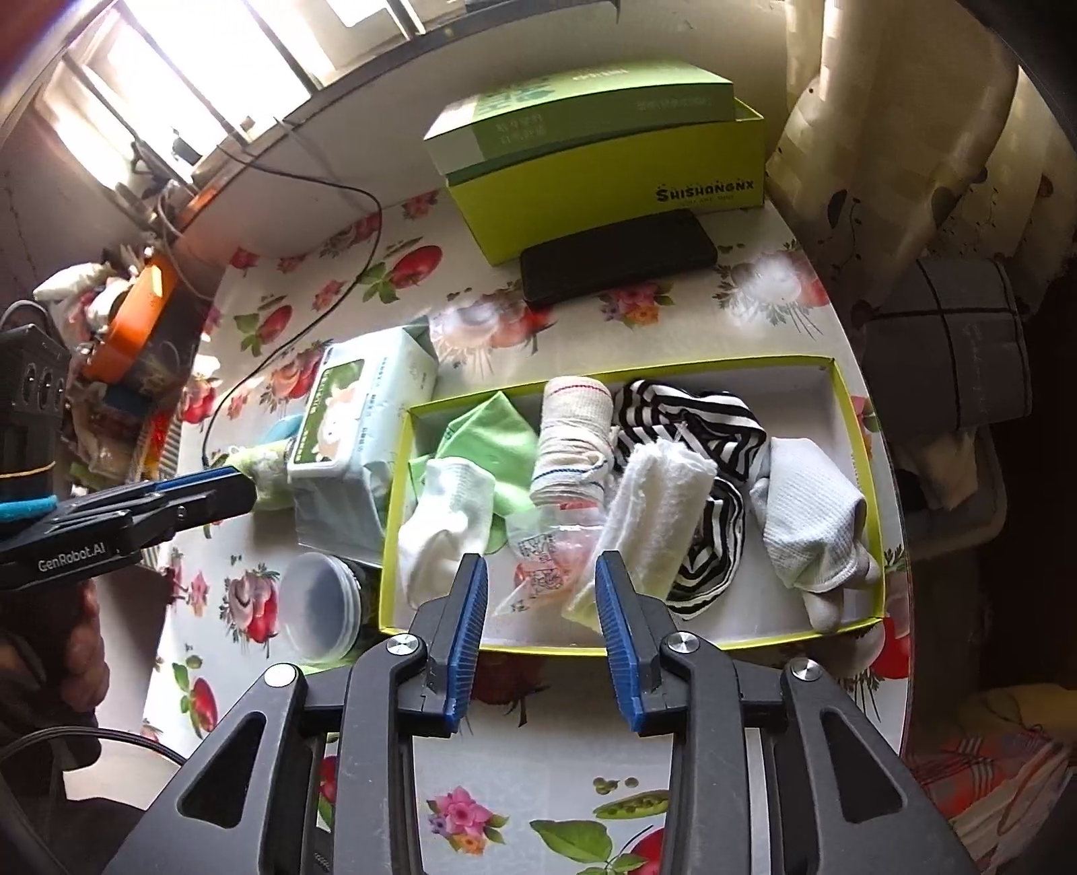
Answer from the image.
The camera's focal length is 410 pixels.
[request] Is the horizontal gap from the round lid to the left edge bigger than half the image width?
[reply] no
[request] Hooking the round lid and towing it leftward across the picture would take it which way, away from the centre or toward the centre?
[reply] away from the centre
